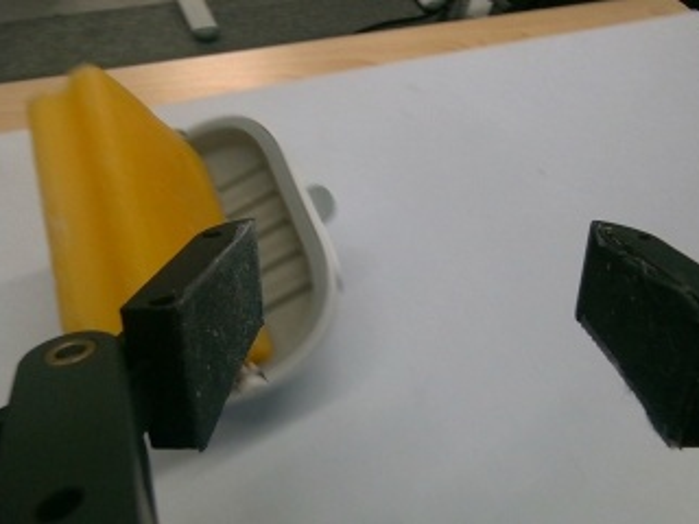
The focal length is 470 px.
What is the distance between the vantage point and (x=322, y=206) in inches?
8.45

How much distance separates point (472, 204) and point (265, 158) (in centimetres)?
13.2

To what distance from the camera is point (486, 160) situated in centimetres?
31.0

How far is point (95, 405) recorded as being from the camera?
64mm

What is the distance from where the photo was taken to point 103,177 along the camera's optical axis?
0.16 meters

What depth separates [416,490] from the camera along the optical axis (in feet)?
0.66

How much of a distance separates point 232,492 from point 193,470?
18 millimetres

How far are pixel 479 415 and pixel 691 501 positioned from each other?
0.11 m

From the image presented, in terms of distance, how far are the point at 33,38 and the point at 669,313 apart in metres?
1.52

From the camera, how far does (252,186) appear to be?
22.5 cm

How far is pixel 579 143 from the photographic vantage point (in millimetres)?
336

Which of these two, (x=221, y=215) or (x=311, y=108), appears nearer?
(x=221, y=215)

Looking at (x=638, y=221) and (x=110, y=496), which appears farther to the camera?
(x=638, y=221)

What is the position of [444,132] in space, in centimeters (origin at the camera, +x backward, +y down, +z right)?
(-31.8, -8.9, 6.5)

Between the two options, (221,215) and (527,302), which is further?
(527,302)

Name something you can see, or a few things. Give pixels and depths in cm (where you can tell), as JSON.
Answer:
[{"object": "yellow block", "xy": [119, 201]}, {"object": "dish", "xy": [278, 252], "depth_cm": 21.0}, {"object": "table", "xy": [365, 60], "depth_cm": 35.4}]

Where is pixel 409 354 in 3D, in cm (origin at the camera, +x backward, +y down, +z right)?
(-23.3, 4.6, 3.0)

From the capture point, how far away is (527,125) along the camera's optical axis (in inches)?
13.23
